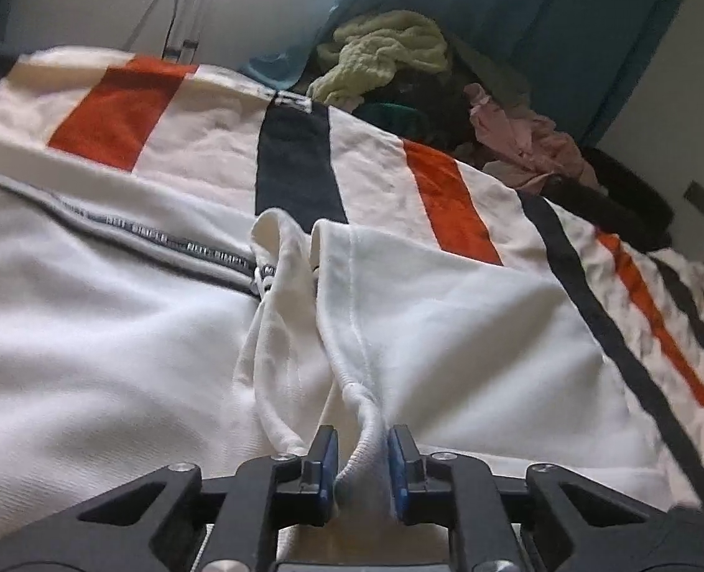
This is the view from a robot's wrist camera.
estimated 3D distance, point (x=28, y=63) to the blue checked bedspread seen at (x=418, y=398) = Not found.
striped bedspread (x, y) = (x=210, y=142)
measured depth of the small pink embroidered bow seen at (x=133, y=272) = Small pink embroidered bow not found.
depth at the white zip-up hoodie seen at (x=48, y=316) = 188 mm.
